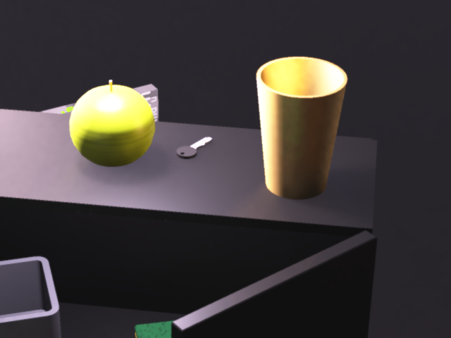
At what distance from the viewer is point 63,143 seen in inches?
43.94

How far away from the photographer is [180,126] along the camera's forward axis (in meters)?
1.15

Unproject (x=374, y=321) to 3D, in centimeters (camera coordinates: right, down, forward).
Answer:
(42.4, 43.4, 337.2)

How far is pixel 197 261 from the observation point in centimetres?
123.0

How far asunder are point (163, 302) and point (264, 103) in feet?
1.14

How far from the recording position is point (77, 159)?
1.09m

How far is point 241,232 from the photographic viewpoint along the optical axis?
3.949ft

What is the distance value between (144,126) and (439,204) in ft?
9.72

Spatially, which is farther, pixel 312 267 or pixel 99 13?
pixel 99 13

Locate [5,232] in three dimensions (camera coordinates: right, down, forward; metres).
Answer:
(-0.231, 0.066, 1.244)

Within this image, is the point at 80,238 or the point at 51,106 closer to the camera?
the point at 80,238

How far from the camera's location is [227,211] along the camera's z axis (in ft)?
3.35

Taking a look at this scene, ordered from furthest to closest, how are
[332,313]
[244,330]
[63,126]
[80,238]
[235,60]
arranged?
[235,60]
[80,238]
[63,126]
[332,313]
[244,330]

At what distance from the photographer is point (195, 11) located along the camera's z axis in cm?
522.7

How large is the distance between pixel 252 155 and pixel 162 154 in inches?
3.30

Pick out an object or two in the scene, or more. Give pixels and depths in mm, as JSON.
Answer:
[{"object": "cup", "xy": [299, 123], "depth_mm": 988}]

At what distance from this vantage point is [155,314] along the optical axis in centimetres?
126.8

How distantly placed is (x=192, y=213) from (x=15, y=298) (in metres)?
0.32
